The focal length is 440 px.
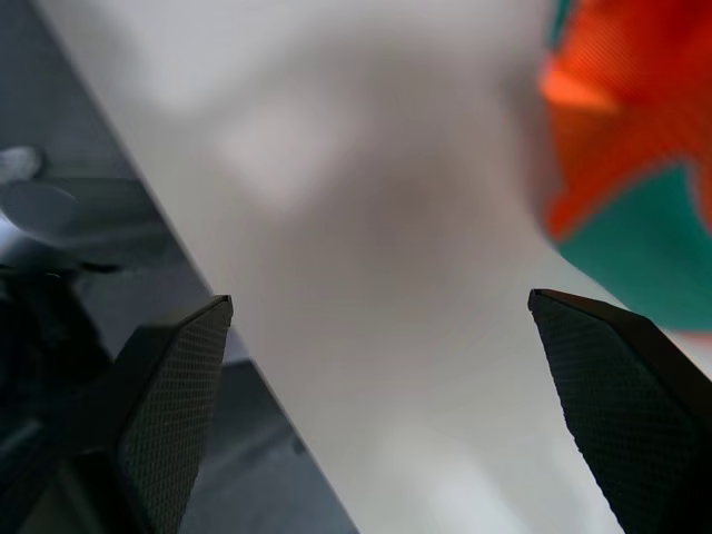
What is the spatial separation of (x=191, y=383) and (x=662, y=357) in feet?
0.257

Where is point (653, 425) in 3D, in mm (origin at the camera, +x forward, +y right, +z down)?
(64, 44, 23)

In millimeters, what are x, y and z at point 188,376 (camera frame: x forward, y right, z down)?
(78, -29, 20)

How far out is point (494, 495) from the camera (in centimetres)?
15.6

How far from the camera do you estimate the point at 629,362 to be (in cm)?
6.9

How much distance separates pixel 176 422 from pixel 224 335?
31 millimetres

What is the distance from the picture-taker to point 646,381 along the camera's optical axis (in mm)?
65

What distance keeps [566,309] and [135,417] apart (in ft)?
0.262

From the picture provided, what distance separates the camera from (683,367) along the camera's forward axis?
6.5 cm

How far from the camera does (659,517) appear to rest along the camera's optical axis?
0.063m

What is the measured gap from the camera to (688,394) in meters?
0.060

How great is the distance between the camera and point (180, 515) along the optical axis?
0.073 m

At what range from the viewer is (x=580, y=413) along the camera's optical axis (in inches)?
3.28

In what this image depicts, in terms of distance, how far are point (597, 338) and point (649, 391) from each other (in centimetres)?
1.4

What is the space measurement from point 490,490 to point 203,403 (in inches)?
4.72

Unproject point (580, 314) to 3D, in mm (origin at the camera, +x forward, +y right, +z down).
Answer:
(83, 44, 9)

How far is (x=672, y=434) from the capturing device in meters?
0.060
